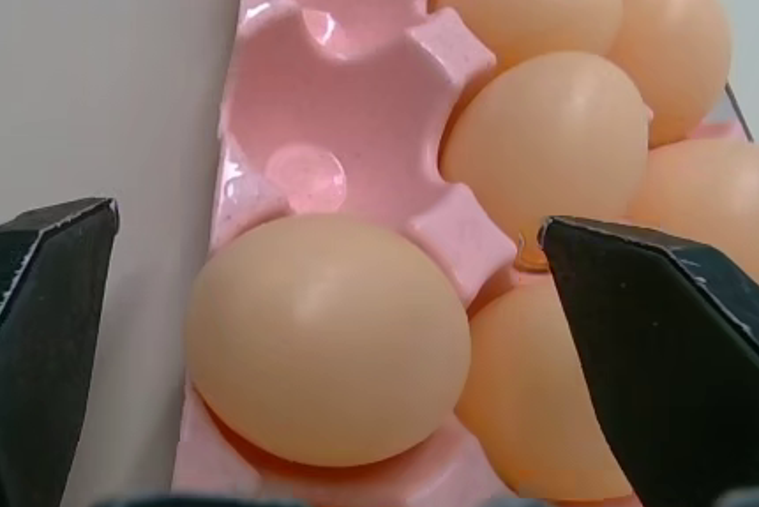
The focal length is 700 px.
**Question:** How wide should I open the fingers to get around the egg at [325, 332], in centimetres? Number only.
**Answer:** 4.3

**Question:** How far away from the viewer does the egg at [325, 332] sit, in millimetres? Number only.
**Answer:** 97

